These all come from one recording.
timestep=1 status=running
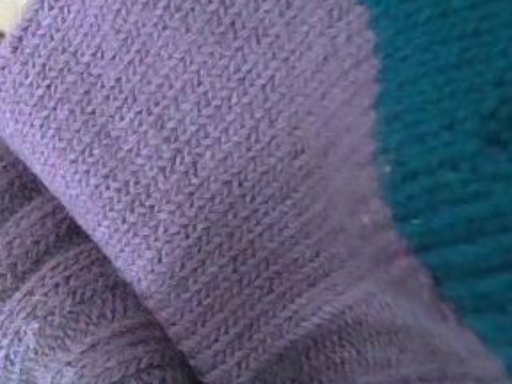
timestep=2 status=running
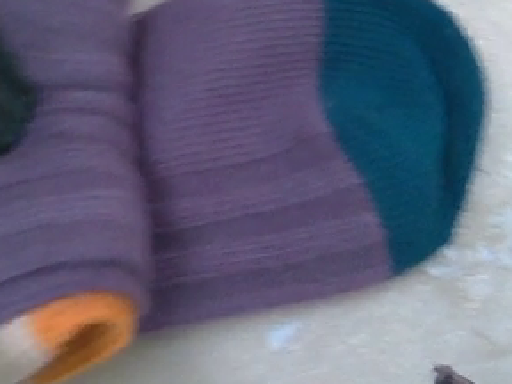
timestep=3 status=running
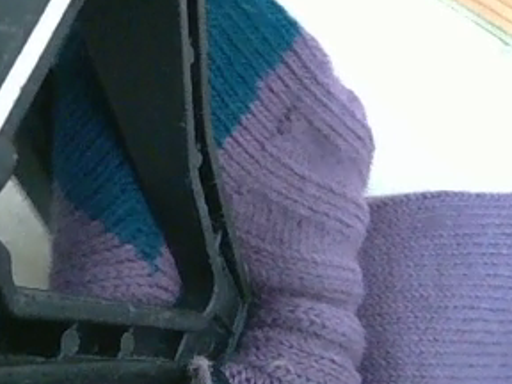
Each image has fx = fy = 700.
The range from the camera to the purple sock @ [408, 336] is 130 mm.
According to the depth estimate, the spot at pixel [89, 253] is 89 mm from the camera.
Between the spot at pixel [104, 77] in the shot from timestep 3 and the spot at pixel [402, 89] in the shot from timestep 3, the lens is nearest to the spot at pixel [104, 77] in the shot from timestep 3.
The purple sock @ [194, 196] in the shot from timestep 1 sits 71 mm from the camera.
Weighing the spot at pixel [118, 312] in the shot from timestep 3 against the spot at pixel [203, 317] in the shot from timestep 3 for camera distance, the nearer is the spot at pixel [118, 312] in the shot from timestep 3.
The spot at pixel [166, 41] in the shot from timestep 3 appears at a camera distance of 78 mm.
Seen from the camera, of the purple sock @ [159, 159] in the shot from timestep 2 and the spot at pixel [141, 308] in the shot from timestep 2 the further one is the purple sock @ [159, 159] in the shot from timestep 2.
